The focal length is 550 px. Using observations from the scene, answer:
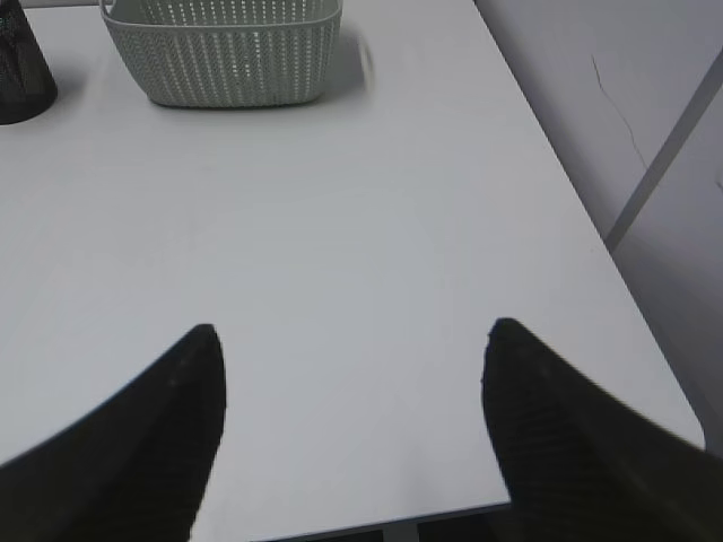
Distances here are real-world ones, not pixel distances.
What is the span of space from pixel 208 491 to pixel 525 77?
0.469 m

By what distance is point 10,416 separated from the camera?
1.081ft

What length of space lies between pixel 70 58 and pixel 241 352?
1.236 ft

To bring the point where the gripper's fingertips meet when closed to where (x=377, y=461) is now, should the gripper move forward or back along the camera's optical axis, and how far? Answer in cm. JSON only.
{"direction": "forward", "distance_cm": 20.0}

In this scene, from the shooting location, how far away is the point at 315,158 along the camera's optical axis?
1.548 feet

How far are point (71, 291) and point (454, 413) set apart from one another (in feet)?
0.881

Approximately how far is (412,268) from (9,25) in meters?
0.377

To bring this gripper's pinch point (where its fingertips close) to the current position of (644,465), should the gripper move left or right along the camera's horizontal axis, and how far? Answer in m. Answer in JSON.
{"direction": "right", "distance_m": 0.036}

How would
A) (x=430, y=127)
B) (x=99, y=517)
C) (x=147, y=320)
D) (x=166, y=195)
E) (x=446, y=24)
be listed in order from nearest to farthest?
(x=99, y=517) → (x=147, y=320) → (x=166, y=195) → (x=430, y=127) → (x=446, y=24)

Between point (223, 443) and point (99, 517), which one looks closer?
point (99, 517)

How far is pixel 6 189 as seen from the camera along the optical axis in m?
0.437

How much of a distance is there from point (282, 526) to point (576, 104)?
395 millimetres

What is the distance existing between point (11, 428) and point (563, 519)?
1.123 ft

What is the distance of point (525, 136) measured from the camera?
1.632 feet

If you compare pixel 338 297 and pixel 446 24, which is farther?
pixel 446 24

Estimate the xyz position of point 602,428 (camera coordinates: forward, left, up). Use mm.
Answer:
(79, -34, -25)

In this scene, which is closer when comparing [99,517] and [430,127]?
[99,517]

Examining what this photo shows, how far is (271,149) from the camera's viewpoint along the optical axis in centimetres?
47.7

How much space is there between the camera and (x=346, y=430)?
0.331 metres

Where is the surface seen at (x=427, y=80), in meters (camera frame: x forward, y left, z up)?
(0.544, -0.063, 0.166)

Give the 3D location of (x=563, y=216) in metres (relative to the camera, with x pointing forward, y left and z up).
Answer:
(0.440, -0.158, 0.027)

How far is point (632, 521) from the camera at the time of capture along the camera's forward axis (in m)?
0.063

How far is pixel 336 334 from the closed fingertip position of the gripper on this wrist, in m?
0.250

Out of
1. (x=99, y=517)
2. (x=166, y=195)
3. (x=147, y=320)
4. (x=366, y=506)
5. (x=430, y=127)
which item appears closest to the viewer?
(x=99, y=517)

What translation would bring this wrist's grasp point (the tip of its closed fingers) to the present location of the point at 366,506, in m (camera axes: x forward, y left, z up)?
(0.185, -0.003, -0.115)

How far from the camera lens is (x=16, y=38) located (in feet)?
1.496

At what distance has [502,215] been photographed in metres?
0.439
